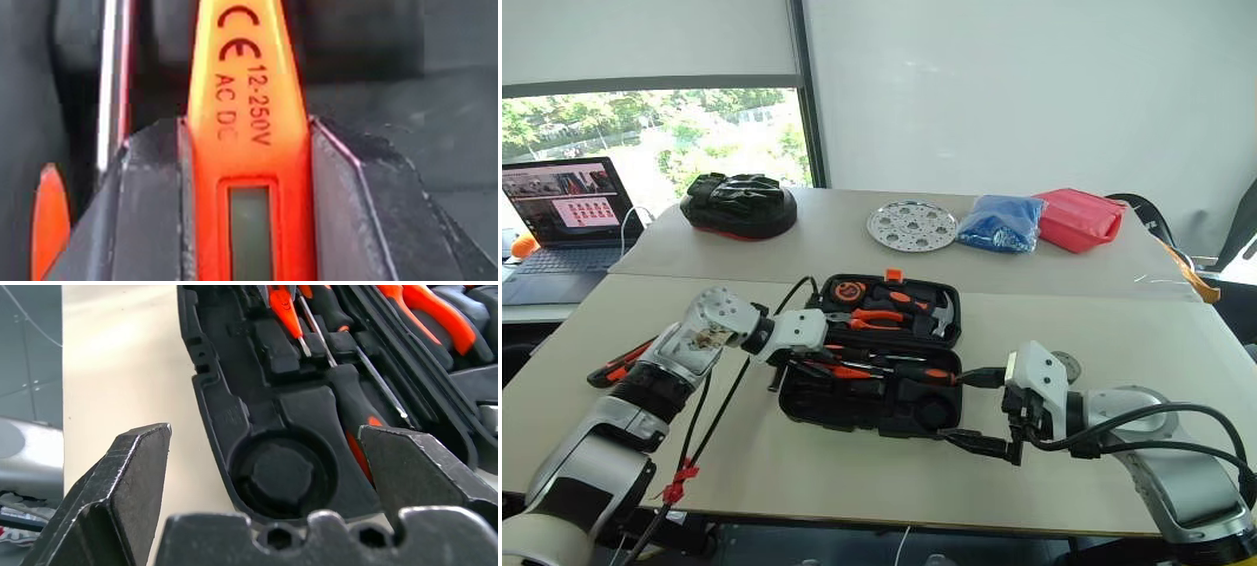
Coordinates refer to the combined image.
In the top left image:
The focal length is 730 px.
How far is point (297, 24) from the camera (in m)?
0.111
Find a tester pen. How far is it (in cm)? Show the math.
Position in the image: (240, 196)
Edge pixels: (193, 142), (309, 140)
Size in pixels = √((309 - 193)² + (142 - 140)²) = 116 px
Real size ≈ 1.5 cm
Depth = focal length × real size / size in pixels = 730 × 1.5 / 116 = 9.4 cm
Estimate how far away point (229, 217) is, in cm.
9.0
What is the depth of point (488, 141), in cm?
11.7
